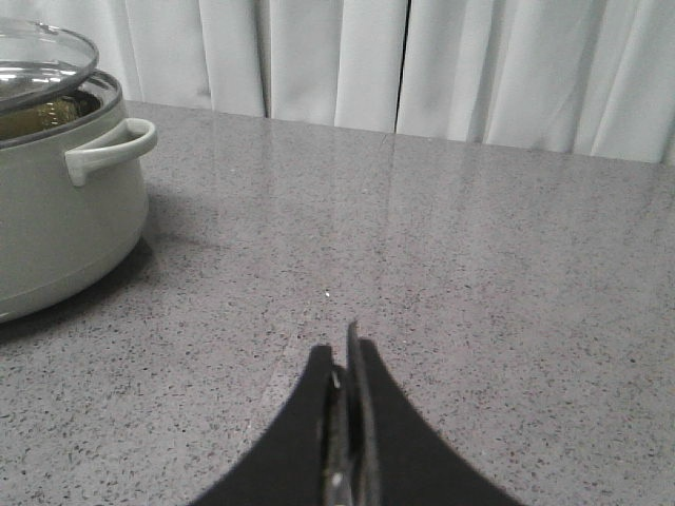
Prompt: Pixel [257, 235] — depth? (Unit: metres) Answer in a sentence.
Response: Measured from the camera, pixel [257, 235] is 0.49 m away.

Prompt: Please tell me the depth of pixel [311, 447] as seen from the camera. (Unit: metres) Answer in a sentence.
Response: Looking through the camera, pixel [311, 447] is about 0.07 m away.

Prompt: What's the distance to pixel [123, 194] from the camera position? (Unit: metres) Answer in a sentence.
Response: Seen from the camera, pixel [123, 194] lies at a depth of 0.39 m.

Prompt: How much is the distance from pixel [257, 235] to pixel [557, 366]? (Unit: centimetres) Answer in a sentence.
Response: Pixel [257, 235] and pixel [557, 366] are 28 cm apart.

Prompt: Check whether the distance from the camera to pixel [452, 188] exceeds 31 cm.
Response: yep

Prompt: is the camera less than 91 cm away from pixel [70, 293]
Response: yep

